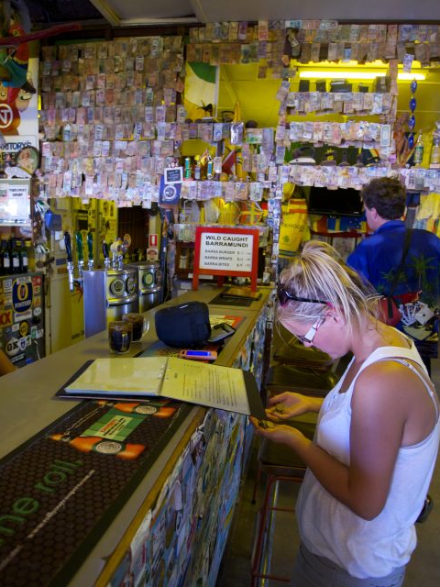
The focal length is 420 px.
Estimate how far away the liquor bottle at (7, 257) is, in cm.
410.9
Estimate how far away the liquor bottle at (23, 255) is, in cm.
422.1
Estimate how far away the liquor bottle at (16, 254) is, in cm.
415.2
